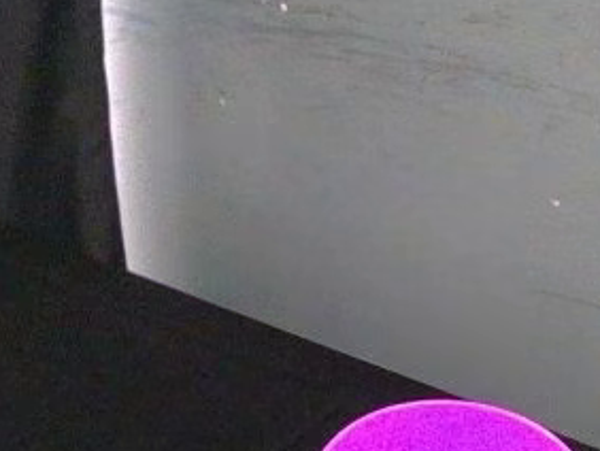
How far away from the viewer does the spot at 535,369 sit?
About 0.810 m from the camera.
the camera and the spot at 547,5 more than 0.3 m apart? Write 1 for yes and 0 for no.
1
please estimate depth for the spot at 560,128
About 0.727 m from the camera.
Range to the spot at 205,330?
Its depth is about 0.586 m.
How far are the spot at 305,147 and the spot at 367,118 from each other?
About 0.089 m apart.
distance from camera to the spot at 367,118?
That's 0.851 m.
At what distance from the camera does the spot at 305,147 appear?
Around 0.910 m.
